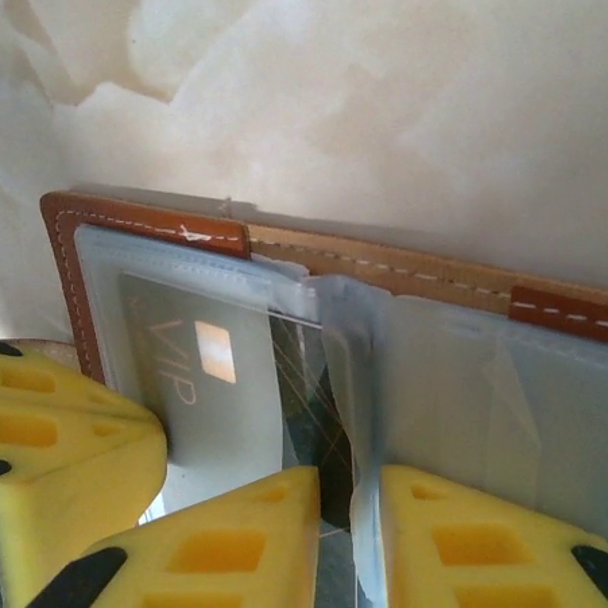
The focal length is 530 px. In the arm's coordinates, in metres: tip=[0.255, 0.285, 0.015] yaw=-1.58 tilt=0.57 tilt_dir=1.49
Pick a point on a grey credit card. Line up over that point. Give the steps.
Grey credit card: at (232, 375)
Where the gripper would land: (352, 490)
Error right in the image ~ -0.026 m
Error up in the image ~ 0.015 m
Image right, in the arm's axes = (cos(yaw), sin(yaw)) = (cos(-1.58), sin(-1.58)) = (-0.009, -1.000)
Image up, in the arm's axes = (-sin(yaw), cos(yaw)) = (1.000, -0.009)
Move = error right * image right + error up * image up = -0.026 * (-0.009, -1.000) + 0.015 * (1.000, -0.009) = (0.015, 0.026) m
Target = tip + move = (0.255, 0.285) + (0.015, 0.026) = (0.270, 0.311) m
Length of the move = sqrt(0.015**2 + 0.026**2) = 0.030 m
Lined up already (within 0.02 m)? 0.030 >= 0.02, so no
